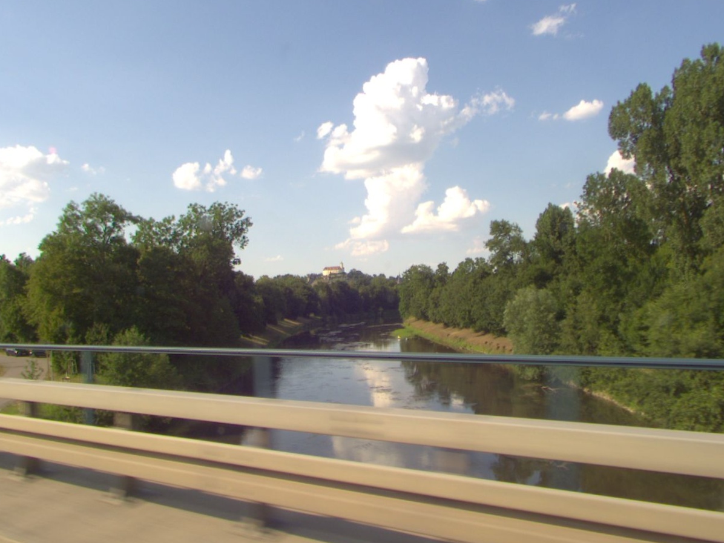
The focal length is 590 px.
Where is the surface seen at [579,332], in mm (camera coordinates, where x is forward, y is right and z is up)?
(69875, 25177, -6869)

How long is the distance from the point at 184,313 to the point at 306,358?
240ft

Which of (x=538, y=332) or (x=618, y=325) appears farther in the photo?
(x=538, y=332)

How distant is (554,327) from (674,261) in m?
15.6

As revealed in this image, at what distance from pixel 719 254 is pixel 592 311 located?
15.7 meters

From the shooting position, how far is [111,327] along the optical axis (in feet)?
217

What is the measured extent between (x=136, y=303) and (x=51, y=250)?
36.2 ft

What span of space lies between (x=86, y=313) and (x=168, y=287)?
982 centimetres

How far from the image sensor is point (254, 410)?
3.69 meters

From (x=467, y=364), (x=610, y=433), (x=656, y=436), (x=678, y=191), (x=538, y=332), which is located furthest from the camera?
(x=538, y=332)

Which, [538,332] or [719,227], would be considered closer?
[719,227]

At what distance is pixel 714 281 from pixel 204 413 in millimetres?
54876

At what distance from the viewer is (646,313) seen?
193 feet

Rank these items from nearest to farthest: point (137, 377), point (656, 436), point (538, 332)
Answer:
point (656, 436) → point (137, 377) → point (538, 332)

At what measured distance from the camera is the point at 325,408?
138 inches

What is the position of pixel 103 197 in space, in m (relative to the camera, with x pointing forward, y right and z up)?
(72.38, -31.85, 8.69)

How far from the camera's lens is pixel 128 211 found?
75.6 m

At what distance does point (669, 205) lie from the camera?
238 feet

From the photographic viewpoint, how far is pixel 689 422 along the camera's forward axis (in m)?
44.9

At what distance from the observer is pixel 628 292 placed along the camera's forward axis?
7505cm

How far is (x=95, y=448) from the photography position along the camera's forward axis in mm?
41050

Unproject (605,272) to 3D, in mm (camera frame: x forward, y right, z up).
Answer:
(74305, 29653, -207)

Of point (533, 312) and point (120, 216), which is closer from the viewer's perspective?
point (120, 216)
